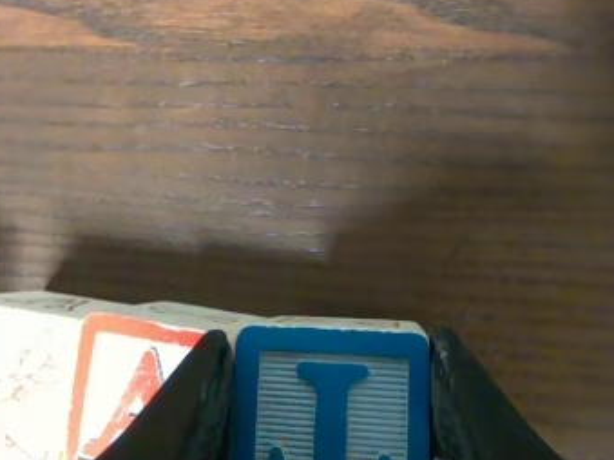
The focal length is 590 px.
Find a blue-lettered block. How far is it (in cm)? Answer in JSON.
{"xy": [330, 413], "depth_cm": 8.3}
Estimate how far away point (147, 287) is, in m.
0.14
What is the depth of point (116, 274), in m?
0.14
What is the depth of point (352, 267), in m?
0.13
